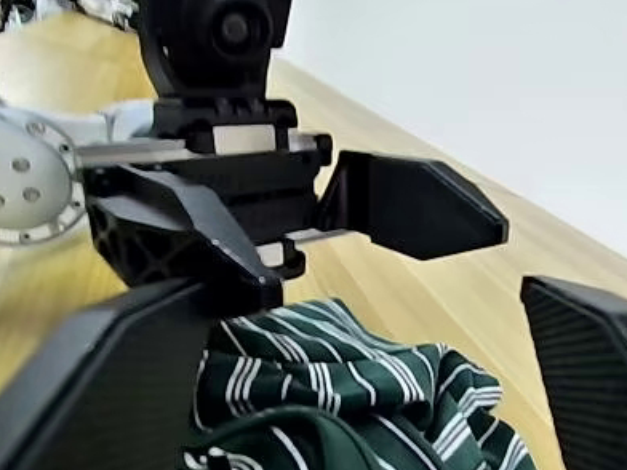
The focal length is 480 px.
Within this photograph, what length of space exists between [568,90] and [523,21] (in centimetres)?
16.7

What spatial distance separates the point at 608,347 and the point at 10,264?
11.13 inches

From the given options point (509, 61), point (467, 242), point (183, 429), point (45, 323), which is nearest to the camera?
point (183, 429)

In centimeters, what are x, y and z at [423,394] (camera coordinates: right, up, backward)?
(5.0, -7.3, -21.8)

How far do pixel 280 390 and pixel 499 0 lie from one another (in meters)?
0.946

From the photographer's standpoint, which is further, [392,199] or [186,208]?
[392,199]

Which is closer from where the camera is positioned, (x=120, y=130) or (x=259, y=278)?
(x=259, y=278)

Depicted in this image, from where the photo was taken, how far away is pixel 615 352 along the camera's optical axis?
0.211 ft

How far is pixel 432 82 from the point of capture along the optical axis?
41.09 inches

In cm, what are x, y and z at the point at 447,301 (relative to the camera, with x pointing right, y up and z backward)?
(11.3, -5.6, -40.5)

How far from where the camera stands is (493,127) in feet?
2.976

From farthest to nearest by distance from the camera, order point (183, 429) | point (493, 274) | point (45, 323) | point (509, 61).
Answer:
point (509, 61)
point (493, 274)
point (45, 323)
point (183, 429)

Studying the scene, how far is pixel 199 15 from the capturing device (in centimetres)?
16.9

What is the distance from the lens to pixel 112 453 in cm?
6.5

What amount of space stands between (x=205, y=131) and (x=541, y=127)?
0.793 metres

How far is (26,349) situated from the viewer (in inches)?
8.49

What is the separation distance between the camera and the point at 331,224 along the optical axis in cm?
20.2

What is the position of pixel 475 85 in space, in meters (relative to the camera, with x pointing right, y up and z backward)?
(0.315, 0.289, -0.947)

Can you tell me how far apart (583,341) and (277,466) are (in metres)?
0.118

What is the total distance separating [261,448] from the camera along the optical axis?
0.554ft

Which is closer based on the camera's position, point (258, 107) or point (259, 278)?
point (259, 278)

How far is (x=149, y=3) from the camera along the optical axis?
167 mm
